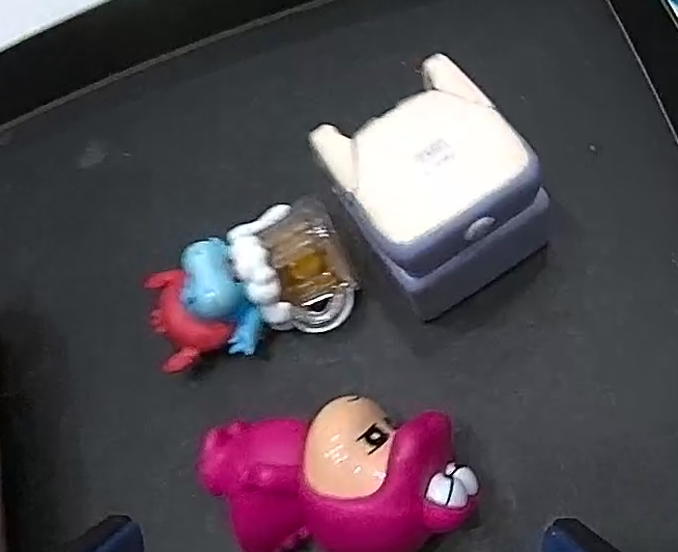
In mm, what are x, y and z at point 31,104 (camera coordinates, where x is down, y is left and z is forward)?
(-69, 119, 280)

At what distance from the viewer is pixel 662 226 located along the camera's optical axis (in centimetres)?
20.7

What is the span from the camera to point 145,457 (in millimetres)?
218

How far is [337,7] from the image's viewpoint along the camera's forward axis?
0.264m

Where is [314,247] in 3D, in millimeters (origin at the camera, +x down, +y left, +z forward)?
(-8, 6, 207)

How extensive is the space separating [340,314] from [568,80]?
104 millimetres

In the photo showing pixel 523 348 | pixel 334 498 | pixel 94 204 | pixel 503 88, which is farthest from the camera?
pixel 94 204

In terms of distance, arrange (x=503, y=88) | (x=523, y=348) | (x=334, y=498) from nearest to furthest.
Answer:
(x=334, y=498) < (x=523, y=348) < (x=503, y=88)

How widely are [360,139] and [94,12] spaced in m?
0.124

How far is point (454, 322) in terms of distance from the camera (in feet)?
0.694

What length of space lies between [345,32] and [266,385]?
0.124 m

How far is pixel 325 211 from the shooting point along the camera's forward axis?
21.6 cm

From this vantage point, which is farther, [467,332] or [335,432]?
[467,332]

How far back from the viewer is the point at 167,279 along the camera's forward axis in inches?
8.88

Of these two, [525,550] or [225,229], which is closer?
[525,550]

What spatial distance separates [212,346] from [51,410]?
62 mm

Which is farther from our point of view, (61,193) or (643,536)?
(61,193)

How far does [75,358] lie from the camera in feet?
0.776

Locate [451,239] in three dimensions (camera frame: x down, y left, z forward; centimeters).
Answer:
(-0.9, -2.6, 17.9)

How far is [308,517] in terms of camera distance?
0.176 meters

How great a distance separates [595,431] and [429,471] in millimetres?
52

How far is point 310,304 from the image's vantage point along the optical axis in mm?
214

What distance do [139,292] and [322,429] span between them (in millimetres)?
92
